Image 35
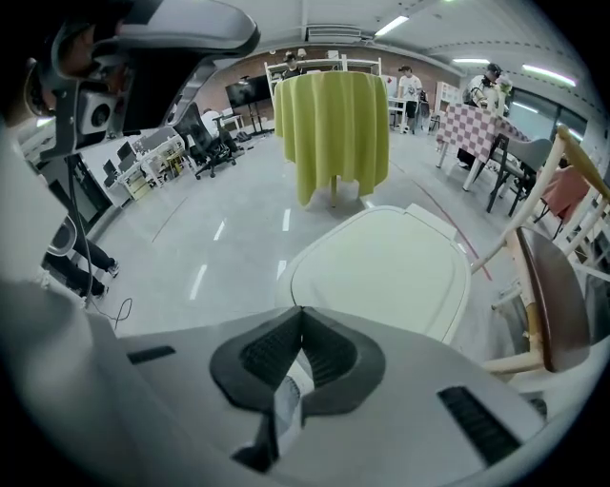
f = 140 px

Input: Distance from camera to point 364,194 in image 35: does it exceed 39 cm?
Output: Yes.
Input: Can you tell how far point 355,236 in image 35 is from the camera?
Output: It's about 20.2 cm away.
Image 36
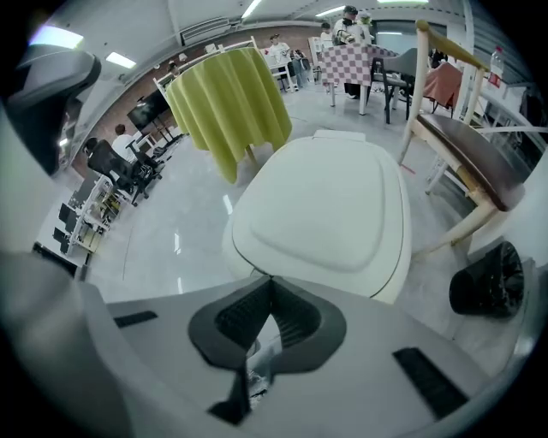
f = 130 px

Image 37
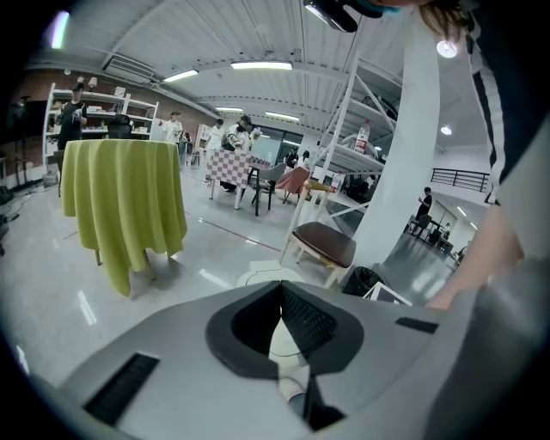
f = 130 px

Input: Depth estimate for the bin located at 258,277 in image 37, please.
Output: The bin located at 258,277 in image 37 sits about 36.0 cm away.
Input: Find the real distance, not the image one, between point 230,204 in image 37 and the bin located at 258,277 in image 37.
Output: Straight line: 167.8 cm.
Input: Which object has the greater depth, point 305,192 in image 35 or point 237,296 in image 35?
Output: The more distant is point 305,192 in image 35.
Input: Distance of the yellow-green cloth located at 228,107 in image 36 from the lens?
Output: Around 49.4 cm.
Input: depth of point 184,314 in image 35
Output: 54.7 cm.
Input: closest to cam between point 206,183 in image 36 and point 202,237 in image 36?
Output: Point 202,237 in image 36 is nearer the lens.
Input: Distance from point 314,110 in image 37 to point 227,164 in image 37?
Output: My estimate is 360.1 cm.
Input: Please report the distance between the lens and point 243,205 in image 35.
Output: Looks like 107.9 cm.
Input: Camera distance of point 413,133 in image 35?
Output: Maybe 254.6 cm.
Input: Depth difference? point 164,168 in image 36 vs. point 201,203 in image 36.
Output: The gap is 98.9 cm.
